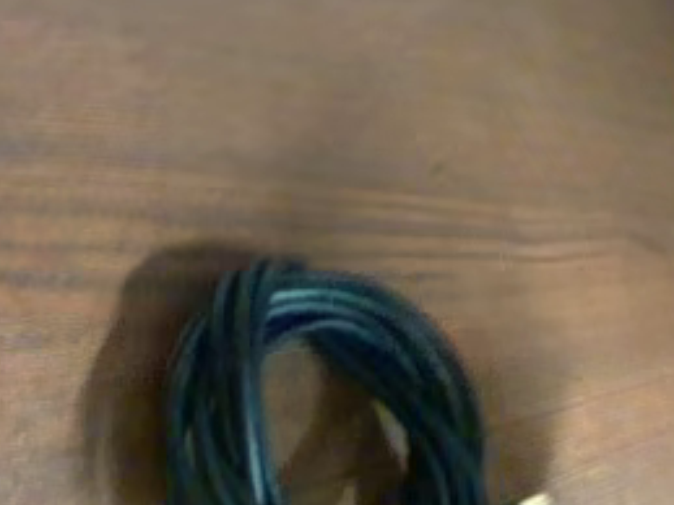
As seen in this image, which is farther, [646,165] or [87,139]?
[646,165]

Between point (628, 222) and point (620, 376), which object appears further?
point (628, 222)

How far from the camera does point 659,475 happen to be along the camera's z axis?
1.417 feet

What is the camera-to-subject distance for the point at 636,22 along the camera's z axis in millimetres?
625

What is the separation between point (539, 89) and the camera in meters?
0.480

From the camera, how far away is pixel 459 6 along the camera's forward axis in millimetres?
448

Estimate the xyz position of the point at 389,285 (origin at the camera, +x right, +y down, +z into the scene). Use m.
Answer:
(0.021, 0.013, 0.335)

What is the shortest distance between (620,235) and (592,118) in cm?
7.6

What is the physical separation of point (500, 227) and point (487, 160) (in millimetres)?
36

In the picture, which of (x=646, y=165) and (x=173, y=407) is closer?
(x=173, y=407)

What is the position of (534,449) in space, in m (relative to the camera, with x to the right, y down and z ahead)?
(0.086, 0.086, 0.364)

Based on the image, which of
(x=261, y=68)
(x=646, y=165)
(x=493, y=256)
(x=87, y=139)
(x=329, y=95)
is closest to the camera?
(x=87, y=139)

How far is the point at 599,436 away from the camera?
15.94 inches

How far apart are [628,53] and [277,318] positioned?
1.398ft

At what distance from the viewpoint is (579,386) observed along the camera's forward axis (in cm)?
40.6

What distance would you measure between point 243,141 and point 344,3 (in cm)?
10.6

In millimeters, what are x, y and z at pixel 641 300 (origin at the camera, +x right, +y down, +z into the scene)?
(174, 28, 483)

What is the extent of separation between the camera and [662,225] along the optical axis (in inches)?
21.21

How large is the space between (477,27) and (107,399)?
1.002 feet

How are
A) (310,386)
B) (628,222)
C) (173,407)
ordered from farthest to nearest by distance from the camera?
(628,222) → (310,386) → (173,407)

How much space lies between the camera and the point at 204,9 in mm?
317

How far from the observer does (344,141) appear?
13.61 inches

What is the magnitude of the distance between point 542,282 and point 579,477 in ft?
0.312
